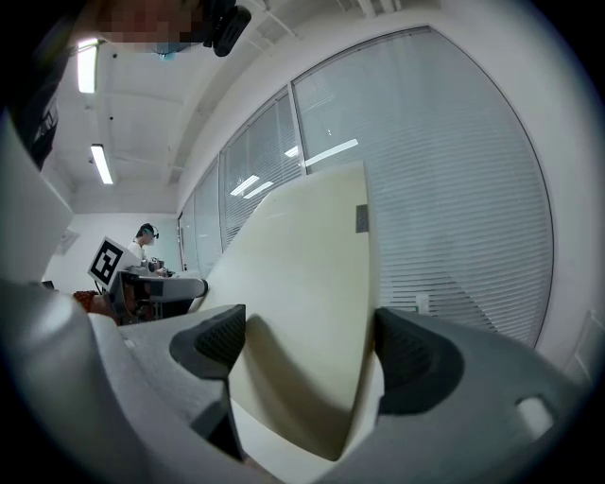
- depth offset pixel (183, 204) relative to pixel (359, 282): 240.5 centimetres
- camera depth of pixel (181, 203): 270.1 centimetres
- further back: pixel (280, 149) or pixel (396, 193): pixel (280, 149)
- pixel (319, 261) z-depth: 9.6 centimetres
- depth to pixel (290, 148): 79.2 centimetres
